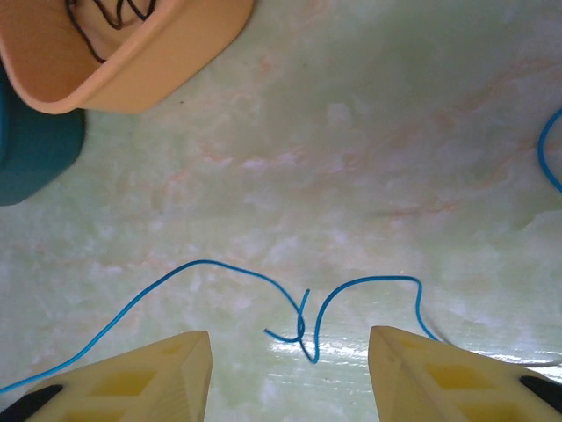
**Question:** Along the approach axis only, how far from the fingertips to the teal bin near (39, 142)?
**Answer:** ~17.0 centimetres

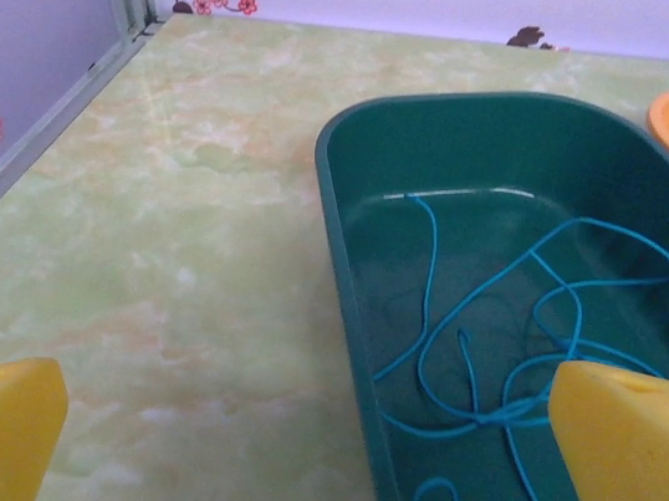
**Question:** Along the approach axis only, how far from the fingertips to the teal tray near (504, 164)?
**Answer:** ~18.8 centimetres

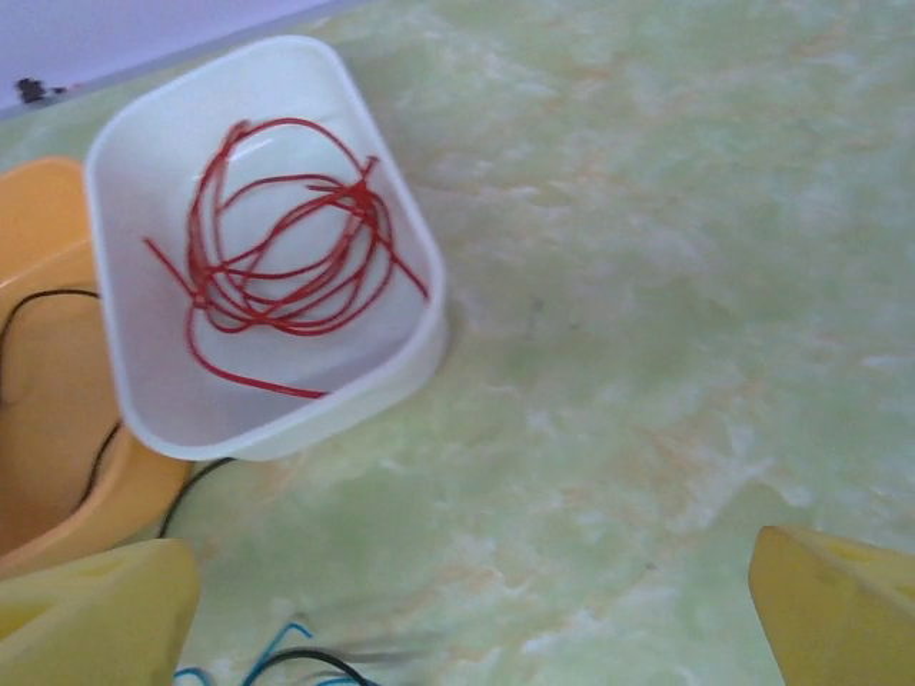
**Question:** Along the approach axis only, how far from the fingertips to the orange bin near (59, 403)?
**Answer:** ~22.8 centimetres

